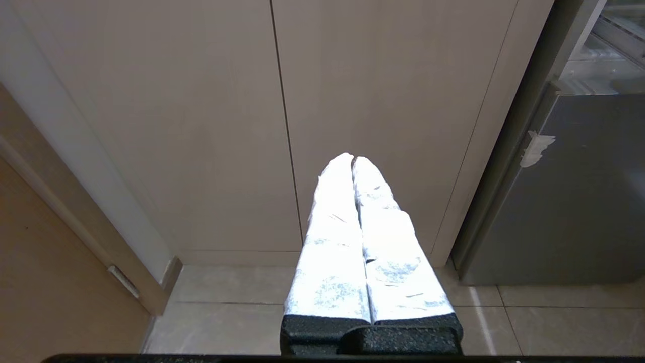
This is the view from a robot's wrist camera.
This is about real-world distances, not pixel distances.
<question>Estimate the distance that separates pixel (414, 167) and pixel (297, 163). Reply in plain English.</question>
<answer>The real-world distance between pixel (414, 167) and pixel (297, 163) is approximately 31.7 centimetres.</answer>
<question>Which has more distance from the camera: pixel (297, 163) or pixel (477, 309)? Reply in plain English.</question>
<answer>Depth comparison of pixel (477, 309) and pixel (297, 163): the farther is pixel (477, 309).</answer>
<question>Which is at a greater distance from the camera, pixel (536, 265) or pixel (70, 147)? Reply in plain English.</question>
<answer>Comparing pixel (536, 265) with pixel (70, 147), the object at greater depth is pixel (536, 265).</answer>
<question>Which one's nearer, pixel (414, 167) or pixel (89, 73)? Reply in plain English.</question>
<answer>Comparing pixel (414, 167) and pixel (89, 73), the smaller distance from the camera belongs to pixel (89, 73).</answer>
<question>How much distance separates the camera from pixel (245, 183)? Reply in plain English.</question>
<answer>As far as I can tell, pixel (245, 183) is 94.6 centimetres from the camera.</answer>
